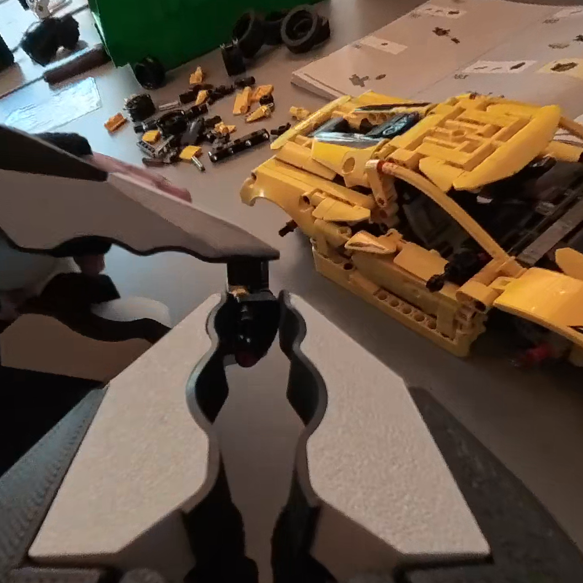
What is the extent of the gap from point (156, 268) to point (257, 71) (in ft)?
0.979

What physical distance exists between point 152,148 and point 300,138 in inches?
8.25

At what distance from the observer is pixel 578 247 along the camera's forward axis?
0.191 m

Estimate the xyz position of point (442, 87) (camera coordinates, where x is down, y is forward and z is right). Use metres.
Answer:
(-0.156, 0.381, 0.116)

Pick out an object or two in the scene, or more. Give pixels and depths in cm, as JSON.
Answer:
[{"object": "open booklet", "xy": [480, 47], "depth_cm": 41.5}, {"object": "yellow car model", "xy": [508, 241], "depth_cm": 20.5}]

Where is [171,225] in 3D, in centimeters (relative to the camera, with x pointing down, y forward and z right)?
(-2.1, 15.2, -4.1)

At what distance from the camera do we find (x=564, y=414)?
18.6 centimetres

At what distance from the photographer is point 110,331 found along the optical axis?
6.55 inches

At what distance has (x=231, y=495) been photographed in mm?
188

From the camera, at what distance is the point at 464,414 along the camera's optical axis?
0.637 feet

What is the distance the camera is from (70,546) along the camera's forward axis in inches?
2.29

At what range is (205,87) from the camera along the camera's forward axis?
50.3 cm

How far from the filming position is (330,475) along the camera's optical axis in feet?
0.237
